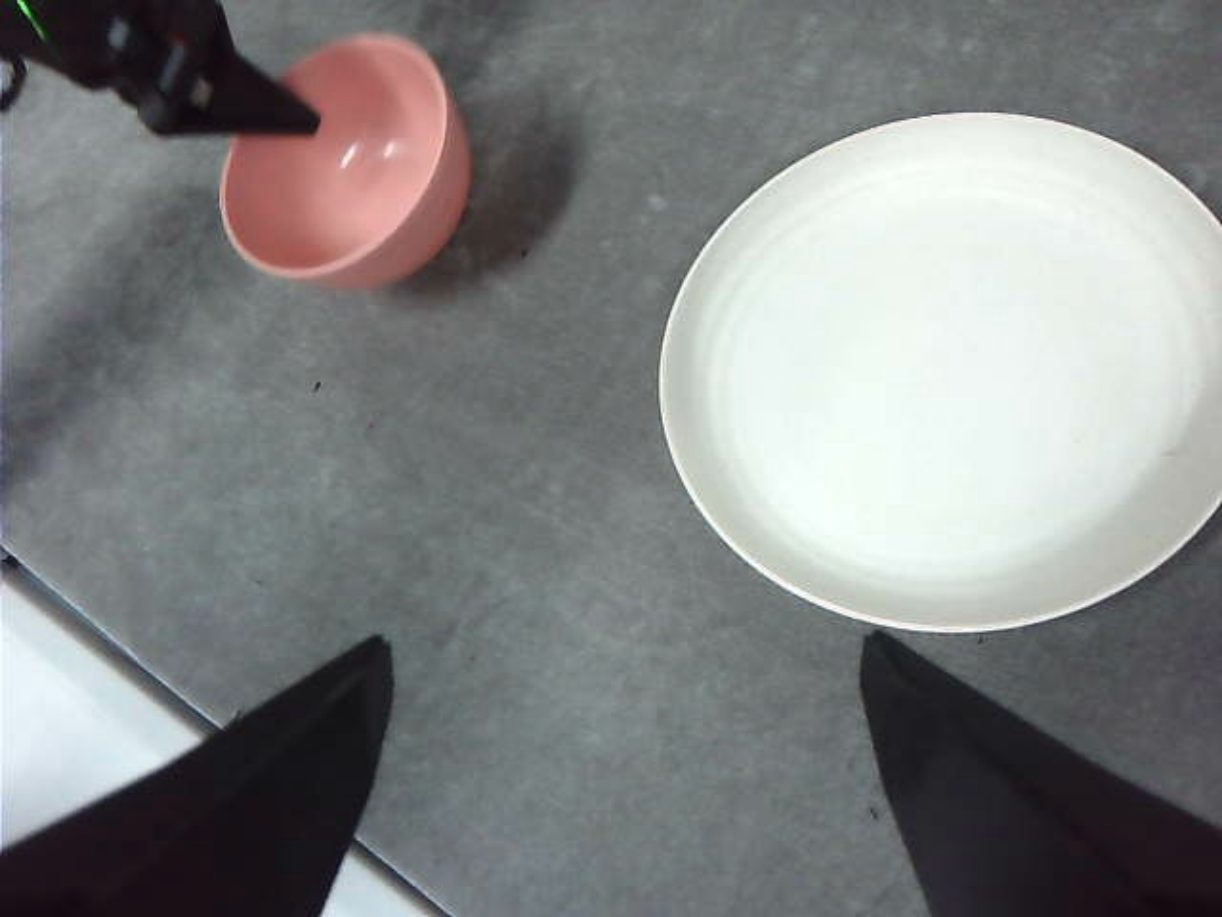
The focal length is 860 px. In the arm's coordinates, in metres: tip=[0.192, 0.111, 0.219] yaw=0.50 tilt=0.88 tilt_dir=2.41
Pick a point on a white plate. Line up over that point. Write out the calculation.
White plate: pixel (946, 365)
Where the gripper would land: (838, 783)
Error right in the image ≈ 0.055 m
Error up in the image ≈ 0.147 m
Image right, in the arm's axes = (cos(yaw), sin(yaw)) = (cos(0.50), sin(0.50)) = (0.878, 0.479)
Image up, in the arm's axes = (-sin(yaw), cos(yaw)) = (-0.479, 0.878)
Move = error right × image right + error up × image up = 0.055 × (0.878, 0.479) + 0.147 × (-0.479, 0.878) = (-0.022, 0.155) m
Goal = tip + move = (0.192, 0.111) + (-0.022, 0.155) = (0.170, 0.266) m
Length of the move = √((-0.022)² + 0.155²) = 0.157 m
Lined up before the move (within 0.02 m)? 0.157 ≥ 0.02, so no
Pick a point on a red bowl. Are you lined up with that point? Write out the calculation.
Red bowl: pixel (354, 161)
Where the gripper would land: (838, 783)
Error right in the image ≈ -0.209 m
Error up in the image ≈ 0.298 m
Image right, in the arm's axes = (cos(yaw), sin(yaw)) = (cos(0.50), sin(0.50)) = (0.878, 0.479)
Image up, in the arm's axes = (-sin(yaw), cos(yaw)) = (-0.479, 0.878)
Move = error right × image right + error up × image up = -0.209 × (0.878, 0.479) + 0.298 × (-0.479, 0.878) = (-0.326, 0.162) m
Goal = tip + move = (0.192, 0.111) + (-0.326, 0.162) = (-0.134, 0.273) m
Length of the move = √((-0.326)² + 0.162²) = 0.364 m
Lined up (within 0.02 m)? 0.364 ≥ 0.02, so no
